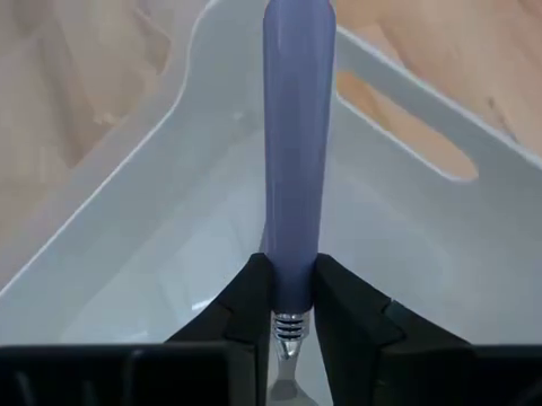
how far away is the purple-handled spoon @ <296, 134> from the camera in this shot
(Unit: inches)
3.3 inches.
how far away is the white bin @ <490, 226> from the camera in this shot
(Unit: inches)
6.6 inches.
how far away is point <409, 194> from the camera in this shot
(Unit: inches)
6.8 inches.
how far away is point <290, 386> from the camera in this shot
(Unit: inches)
6.2 inches.
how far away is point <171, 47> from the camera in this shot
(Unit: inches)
8.1 inches.
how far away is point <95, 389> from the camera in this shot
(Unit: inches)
1.4 inches.
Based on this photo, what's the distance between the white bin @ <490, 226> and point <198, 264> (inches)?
5.4 inches.
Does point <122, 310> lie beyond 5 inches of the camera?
Yes.
